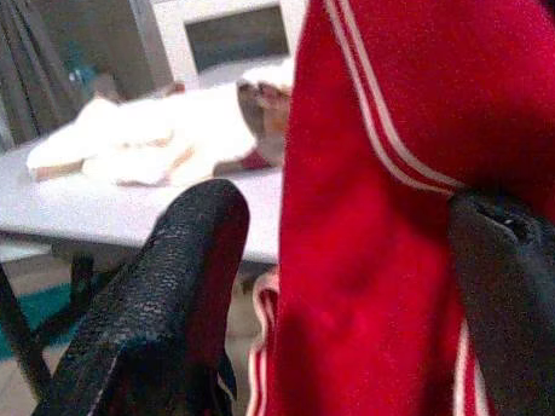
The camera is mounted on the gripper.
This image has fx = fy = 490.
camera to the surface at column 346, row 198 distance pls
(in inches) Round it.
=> 5 inches
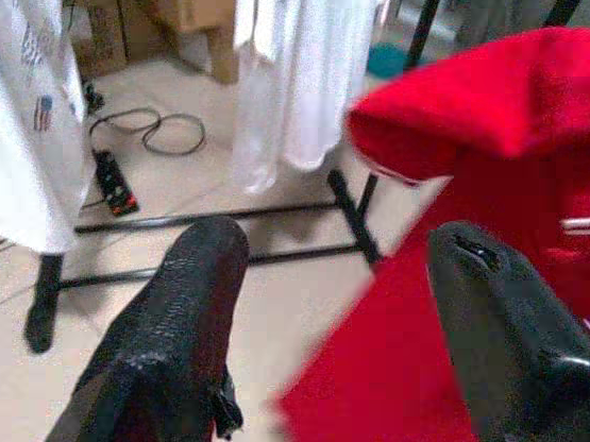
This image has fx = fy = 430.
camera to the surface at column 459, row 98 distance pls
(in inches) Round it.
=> 10 inches
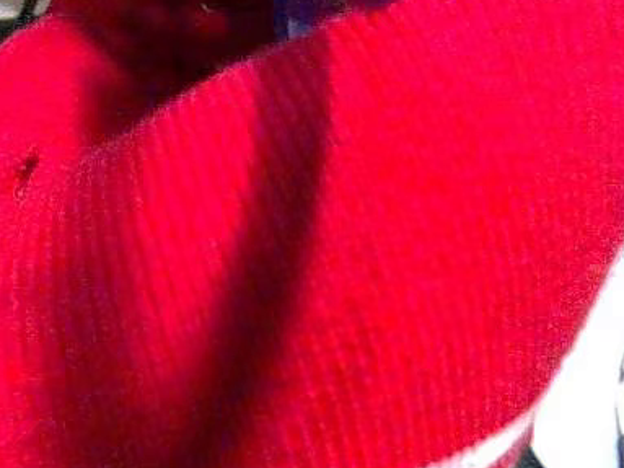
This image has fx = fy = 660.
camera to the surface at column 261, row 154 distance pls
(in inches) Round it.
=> 2 inches
